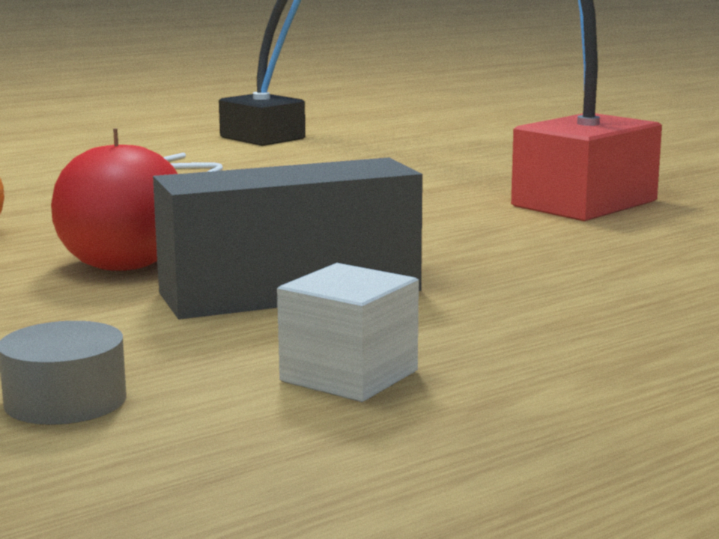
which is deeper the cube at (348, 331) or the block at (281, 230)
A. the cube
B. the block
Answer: B.
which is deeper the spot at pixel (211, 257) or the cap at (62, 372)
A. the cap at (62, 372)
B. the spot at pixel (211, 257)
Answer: B.
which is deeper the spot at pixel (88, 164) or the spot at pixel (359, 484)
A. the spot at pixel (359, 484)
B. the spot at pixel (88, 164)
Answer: B.
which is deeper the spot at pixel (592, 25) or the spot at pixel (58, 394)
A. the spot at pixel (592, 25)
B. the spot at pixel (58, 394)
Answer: A.
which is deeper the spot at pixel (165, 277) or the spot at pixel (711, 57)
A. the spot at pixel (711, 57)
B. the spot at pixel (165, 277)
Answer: A.
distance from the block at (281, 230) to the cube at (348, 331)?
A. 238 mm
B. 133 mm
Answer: B.
